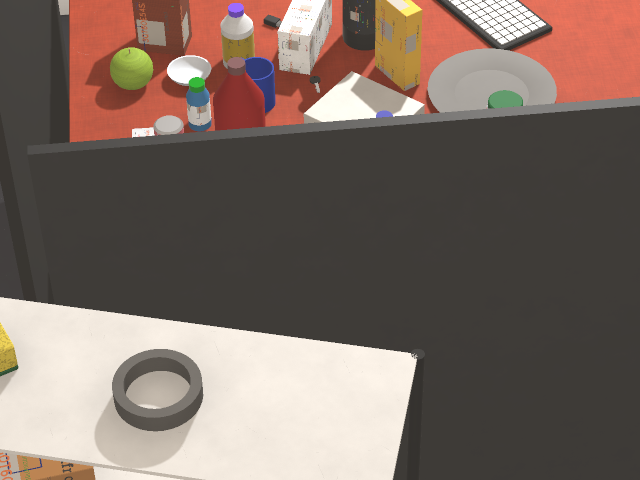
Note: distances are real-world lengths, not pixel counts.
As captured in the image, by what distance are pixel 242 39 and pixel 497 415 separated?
86.9 cm

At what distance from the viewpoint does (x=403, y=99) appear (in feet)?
10.500

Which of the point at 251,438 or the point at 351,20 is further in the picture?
the point at 351,20

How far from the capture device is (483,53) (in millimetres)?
3317

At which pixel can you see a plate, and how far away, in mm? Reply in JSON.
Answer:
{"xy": [486, 76], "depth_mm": 3282}

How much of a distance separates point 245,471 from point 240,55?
1560mm

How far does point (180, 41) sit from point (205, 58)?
60 millimetres

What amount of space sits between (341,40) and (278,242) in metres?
0.813

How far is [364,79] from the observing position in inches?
127.71

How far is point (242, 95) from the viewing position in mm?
2853

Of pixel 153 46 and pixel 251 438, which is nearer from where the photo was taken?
pixel 251 438

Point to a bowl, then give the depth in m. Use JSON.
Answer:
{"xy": [188, 69], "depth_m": 3.309}

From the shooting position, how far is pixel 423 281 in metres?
2.774

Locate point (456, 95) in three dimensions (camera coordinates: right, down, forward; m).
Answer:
(0.261, -0.277, 3.243)

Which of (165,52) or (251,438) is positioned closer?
(251,438)

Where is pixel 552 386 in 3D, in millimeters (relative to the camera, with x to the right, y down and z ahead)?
(412, 260, 3001)

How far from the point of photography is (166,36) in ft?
10.891

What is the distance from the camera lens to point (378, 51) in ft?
10.755

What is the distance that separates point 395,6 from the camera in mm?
3155
